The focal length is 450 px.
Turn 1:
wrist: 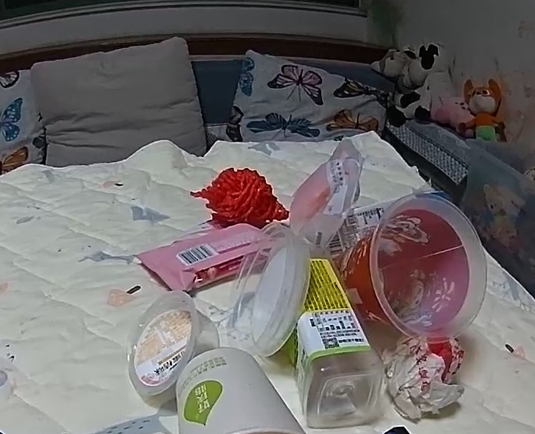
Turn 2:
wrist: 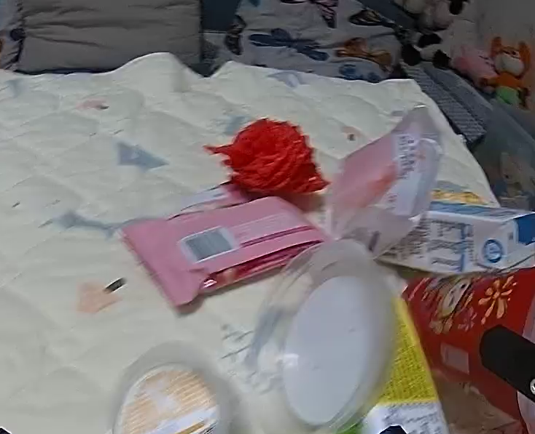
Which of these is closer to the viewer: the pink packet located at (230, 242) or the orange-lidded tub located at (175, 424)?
The orange-lidded tub.

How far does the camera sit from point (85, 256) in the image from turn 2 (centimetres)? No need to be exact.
27 cm.

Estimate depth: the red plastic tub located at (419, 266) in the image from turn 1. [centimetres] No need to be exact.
32 cm.

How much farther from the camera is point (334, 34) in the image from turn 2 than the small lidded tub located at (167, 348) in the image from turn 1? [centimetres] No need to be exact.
119 cm.

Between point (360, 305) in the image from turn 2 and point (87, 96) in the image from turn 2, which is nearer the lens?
Point (360, 305) in the image from turn 2.

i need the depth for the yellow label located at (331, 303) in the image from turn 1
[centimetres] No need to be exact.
28 cm.

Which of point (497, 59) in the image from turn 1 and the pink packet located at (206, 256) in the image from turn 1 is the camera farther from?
Point (497, 59) in the image from turn 1.

